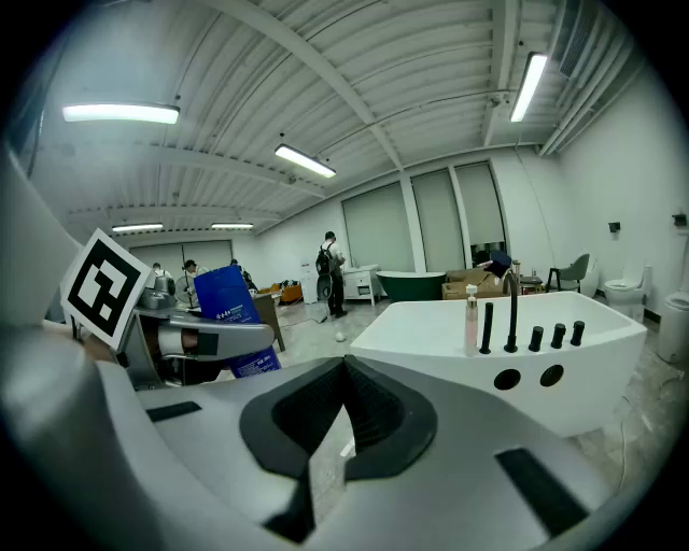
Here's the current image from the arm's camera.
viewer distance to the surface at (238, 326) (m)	0.13
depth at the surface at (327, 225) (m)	4.14
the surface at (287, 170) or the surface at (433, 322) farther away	surface at (287, 170)
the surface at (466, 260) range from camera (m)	2.64
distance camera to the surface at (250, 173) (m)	2.19
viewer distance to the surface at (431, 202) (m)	2.90
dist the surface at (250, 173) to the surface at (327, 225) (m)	2.27
